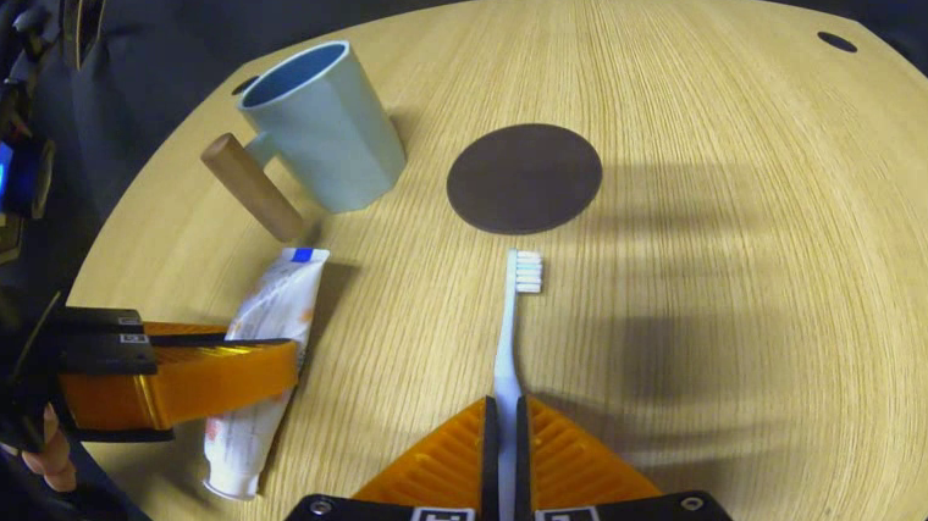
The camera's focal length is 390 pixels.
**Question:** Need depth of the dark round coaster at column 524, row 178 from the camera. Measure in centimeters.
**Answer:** Looks like 22.7 cm.

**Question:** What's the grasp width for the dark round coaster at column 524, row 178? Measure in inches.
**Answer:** Approximately 3.7 in.

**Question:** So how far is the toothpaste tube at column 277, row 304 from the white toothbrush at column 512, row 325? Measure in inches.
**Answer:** It comes to 4.4 in.

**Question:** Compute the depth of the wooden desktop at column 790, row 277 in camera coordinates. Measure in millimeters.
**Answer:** It's roughly 156 mm from the lens.

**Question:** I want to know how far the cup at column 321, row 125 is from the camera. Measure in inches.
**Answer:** 6.9 in.

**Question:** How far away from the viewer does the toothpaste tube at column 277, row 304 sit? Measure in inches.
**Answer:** That's 6.4 in.

